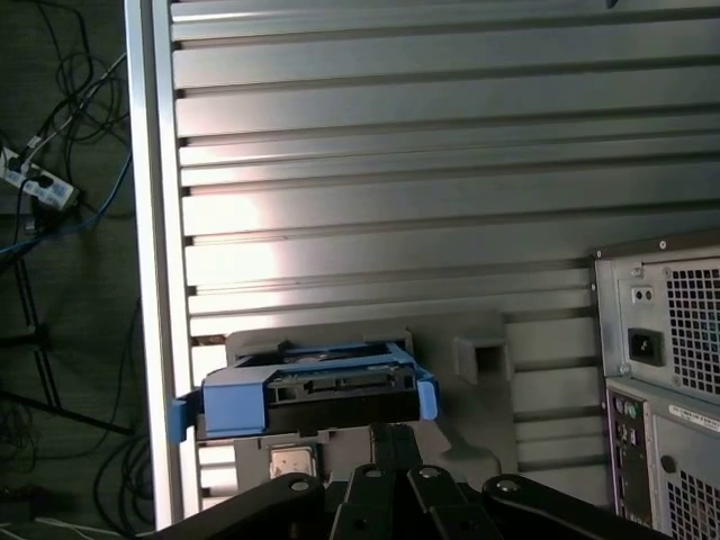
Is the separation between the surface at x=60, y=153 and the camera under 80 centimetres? nope
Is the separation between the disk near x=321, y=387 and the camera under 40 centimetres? yep
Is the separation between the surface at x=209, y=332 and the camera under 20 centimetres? nope
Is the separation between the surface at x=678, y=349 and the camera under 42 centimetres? yep
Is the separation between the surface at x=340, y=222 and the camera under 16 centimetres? nope
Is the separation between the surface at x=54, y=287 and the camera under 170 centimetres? yep
